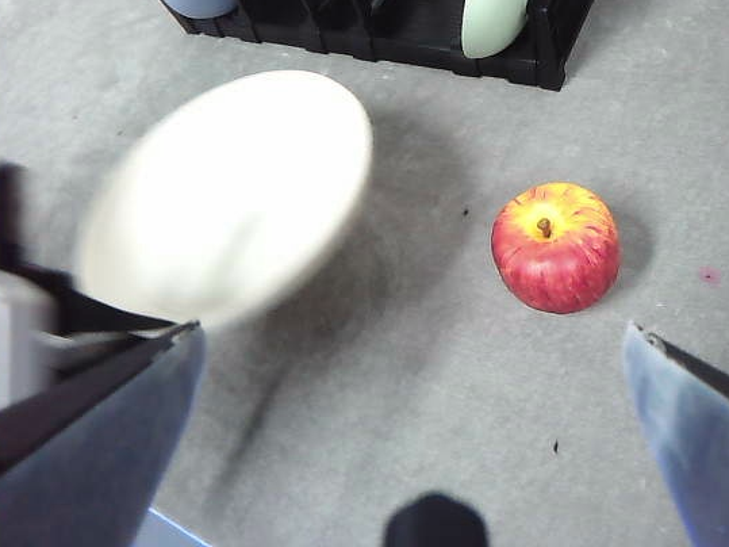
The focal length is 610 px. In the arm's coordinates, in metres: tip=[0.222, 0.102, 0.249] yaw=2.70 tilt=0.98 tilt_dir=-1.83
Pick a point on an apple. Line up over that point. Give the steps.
Apple: pixel (555, 243)
Going straight down, the gripper lands at: (542, 508)
Gap right in the image ≈ 0.026 m
Gap up in the image ≈ 0.118 m
Image right, in the arm's axes = (cos(yaw), sin(yaw)) = (cos(2.70), sin(2.70)) = (-0.904, 0.427)
Image up, in the arm's axes = (-sin(yaw), cos(yaw)) = (-0.427, -0.904)
Move = gap right · image right + gap up · image up = 0.026 · (-0.904, 0.427) + 0.118 · (-0.427, -0.904) = (-0.074, -0.096) m
Goal = tip + move = (0.222, 0.102) + (-0.074, -0.096) = (0.148, 0.006) m
Distance to move = √((-0.074)² + (-0.096)²) = 0.121 m
Lined up to begin with (within 0.02 m)? 0.121 ≥ 0.02, so no
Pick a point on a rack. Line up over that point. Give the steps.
Rack: pixel (371, 2)
Going straight down, the gripper lands at: (542, 508)
Gap right in the image ≈ -0.099 m
Gap up in the image ≈ 0.381 m
Image right, in the arm's axes = (cos(yaw), sin(yaw)) = (cos(2.70), sin(2.70)) = (-0.904, 0.427)
Image up, in the arm's axes = (-sin(yaw), cos(yaw)) = (-0.427, -0.904)
Move = gap right · image right + gap up · image up = -0.099 · (-0.904, 0.427) + 0.381 · (-0.427, -0.904) = (-0.073, -0.387) m
Goal = tip + move = (0.222, 0.102) + (-0.073, -0.387) = (0.149, -0.285) m
Distance to move = √((-0.073)² + (-0.387)²) = 0.394 m
Lined up to begin with (within 0.02 m)? 0.394 ≥ 0.02, so no
